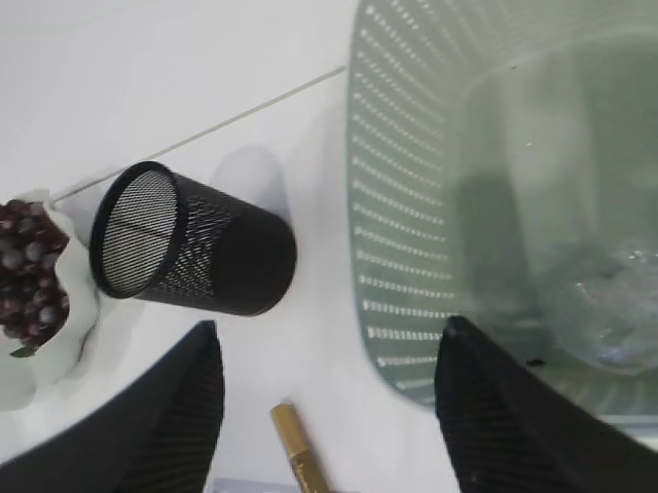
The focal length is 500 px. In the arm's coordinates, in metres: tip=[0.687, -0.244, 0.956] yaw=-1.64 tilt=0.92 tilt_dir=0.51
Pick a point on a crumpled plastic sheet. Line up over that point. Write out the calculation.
Crumpled plastic sheet: pixel (608, 296)
Going straight down, the gripper lands at: (513, 357)
Error right in the image: about 0.045 m
Error up in the image: about 0.025 m
Image right, in the arm's axes = (cos(yaw), sin(yaw)) = (cos(-1.64), sin(-1.64)) = (-0.069, -0.998)
Image up, in the arm's axes = (-sin(yaw), cos(yaw)) = (0.998, -0.069)
Move = error right * image right + error up * image up = 0.045 * (-0.069, -0.998) + 0.025 * (0.998, -0.069) = (0.022, -0.047) m
Goal = tip + move = (0.687, -0.244) + (0.022, -0.047) = (0.709, -0.291) m
Length of the move = sqrt(0.022^2 + (-0.047)^2) = 0.052 m
Lined up already (within 0.02 m)? 0.052 >= 0.02, so no
